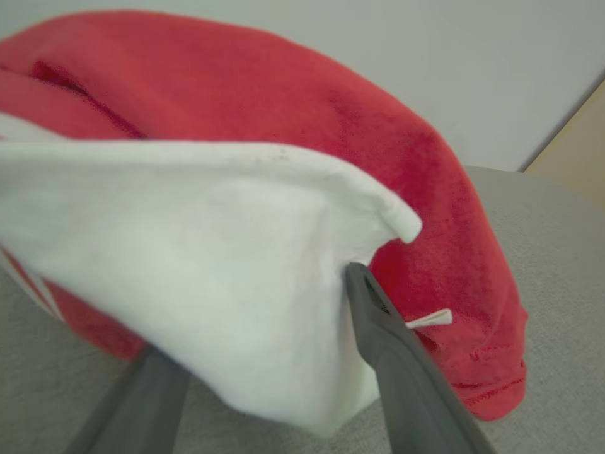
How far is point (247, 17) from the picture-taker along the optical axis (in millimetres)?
426

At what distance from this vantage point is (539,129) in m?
0.79

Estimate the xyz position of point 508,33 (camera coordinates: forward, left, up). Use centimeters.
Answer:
(59.8, -38.7, 36.4)

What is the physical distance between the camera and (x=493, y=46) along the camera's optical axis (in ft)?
1.98

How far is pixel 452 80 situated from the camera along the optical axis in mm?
620

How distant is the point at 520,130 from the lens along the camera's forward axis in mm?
767

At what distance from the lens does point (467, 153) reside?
0.75 meters

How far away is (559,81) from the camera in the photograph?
71.2cm

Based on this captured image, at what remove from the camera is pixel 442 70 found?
600mm

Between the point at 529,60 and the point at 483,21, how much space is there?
0.17 m

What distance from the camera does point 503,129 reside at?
746 mm

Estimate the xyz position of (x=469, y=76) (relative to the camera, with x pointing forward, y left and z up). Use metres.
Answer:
(0.626, -0.325, 0.294)

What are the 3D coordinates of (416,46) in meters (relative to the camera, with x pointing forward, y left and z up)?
(0.555, -0.197, 0.312)
